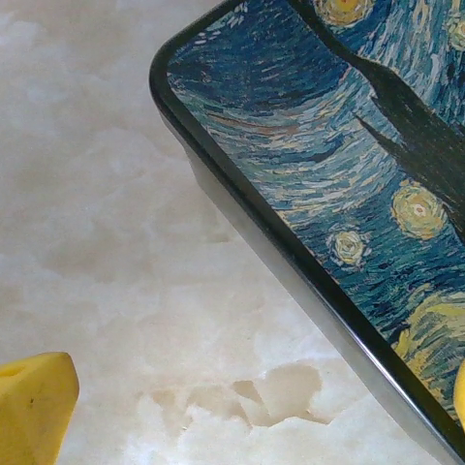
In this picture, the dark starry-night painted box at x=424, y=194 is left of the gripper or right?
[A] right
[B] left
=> [A]
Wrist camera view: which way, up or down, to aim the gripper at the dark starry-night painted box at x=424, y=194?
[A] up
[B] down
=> [A]
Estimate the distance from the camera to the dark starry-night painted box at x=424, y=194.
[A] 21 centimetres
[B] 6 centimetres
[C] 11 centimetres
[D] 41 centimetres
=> [C]
